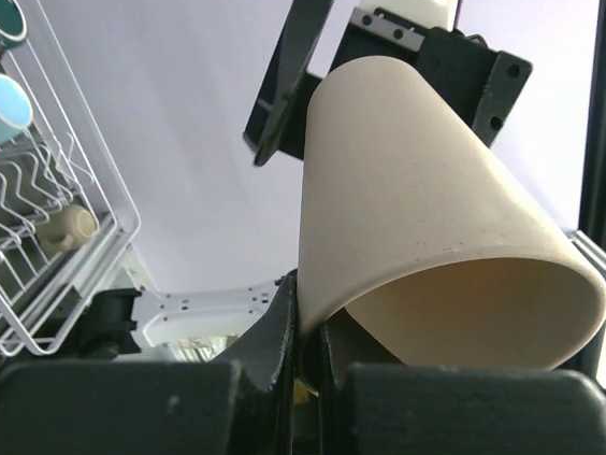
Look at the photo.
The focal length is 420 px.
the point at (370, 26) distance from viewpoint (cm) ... 24.5
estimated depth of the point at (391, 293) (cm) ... 16.5
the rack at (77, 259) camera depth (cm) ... 69.0
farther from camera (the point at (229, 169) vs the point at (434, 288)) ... point at (229, 169)
